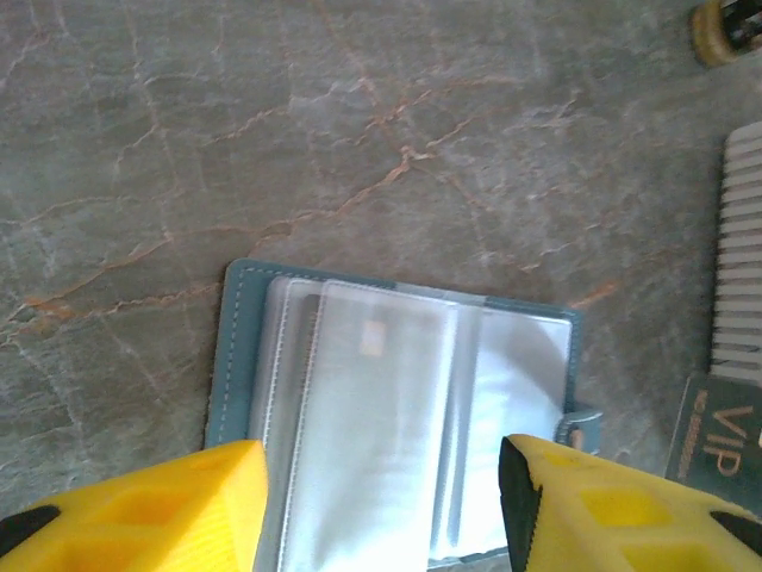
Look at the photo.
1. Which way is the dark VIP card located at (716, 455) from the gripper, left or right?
Right.
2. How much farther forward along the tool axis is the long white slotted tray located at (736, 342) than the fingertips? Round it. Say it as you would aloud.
Sixteen centimetres.
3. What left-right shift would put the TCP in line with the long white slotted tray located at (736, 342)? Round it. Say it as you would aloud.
Twenty centimetres right.
